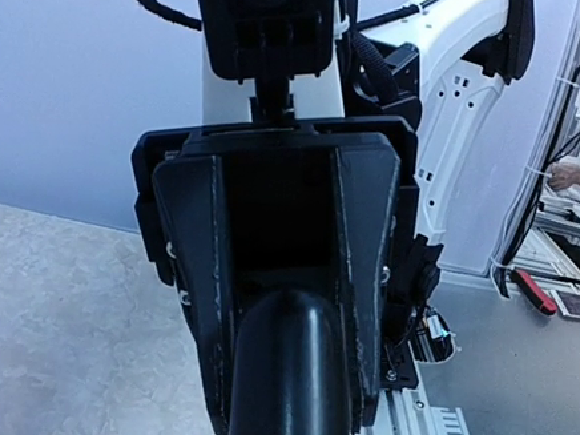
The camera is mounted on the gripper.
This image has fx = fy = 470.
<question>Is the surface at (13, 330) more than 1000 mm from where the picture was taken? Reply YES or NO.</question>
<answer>NO</answer>
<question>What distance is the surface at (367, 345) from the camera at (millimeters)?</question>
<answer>106 mm</answer>
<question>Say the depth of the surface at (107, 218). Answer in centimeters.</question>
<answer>74.7 cm</answer>
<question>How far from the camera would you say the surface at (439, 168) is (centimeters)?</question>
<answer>44.4 cm</answer>
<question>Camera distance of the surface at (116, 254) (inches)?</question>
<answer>23.9 in</answer>
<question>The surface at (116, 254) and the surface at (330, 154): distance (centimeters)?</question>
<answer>52.9 cm</answer>
